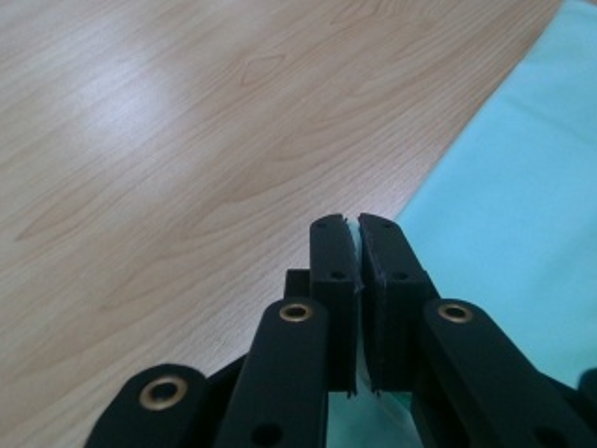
[request] Checking: how far is the spot at (323, 290) from my camera right now?
[reply] Close to 78 mm.
[request] 380 mm: is the spot at (69, 314) farther than that from the camera?
[reply] no
[request] how far the spot at (424, 392) from the spot at (263, 144)
[reply] They're about 141 mm apart.
[request] Report the depth value at the spot at (448, 142).
[reply] Approximately 180 mm.
